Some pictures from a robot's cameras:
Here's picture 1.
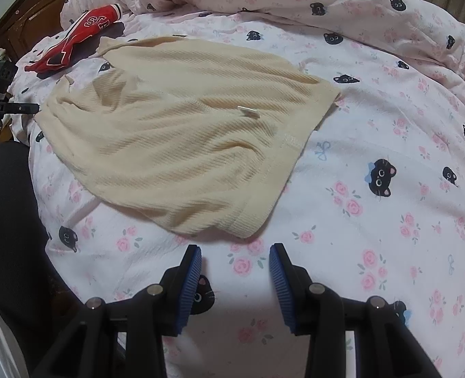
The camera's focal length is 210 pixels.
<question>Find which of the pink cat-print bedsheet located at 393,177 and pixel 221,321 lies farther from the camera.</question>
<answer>The pink cat-print bedsheet located at 393,177.</answer>
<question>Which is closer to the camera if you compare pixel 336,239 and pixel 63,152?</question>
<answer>Pixel 336,239.</answer>
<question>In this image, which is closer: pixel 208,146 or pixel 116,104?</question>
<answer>Pixel 208,146.</answer>
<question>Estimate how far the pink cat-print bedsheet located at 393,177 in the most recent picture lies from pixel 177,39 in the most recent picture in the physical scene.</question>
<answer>~34.4 cm.</answer>
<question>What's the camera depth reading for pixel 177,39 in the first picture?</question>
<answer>~26.3 cm.</answer>
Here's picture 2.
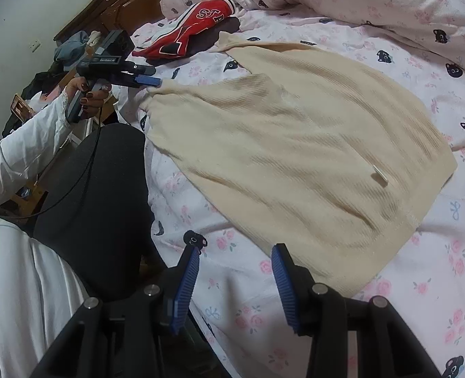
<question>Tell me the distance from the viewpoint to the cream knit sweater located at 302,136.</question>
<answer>~18.0 cm.</answer>
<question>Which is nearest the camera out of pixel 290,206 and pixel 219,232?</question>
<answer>Pixel 290,206.</answer>
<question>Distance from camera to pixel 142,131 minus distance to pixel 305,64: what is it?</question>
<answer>~13.4 cm.</answer>
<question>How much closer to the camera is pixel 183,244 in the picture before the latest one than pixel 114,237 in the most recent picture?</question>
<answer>14.2 cm.</answer>
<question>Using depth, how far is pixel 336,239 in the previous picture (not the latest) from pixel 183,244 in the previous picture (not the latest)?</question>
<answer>~10.5 cm.</answer>
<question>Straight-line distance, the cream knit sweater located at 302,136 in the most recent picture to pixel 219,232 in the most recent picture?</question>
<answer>~11.5 cm.</answer>
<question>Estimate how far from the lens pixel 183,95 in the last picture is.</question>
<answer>~28.9 cm.</answer>
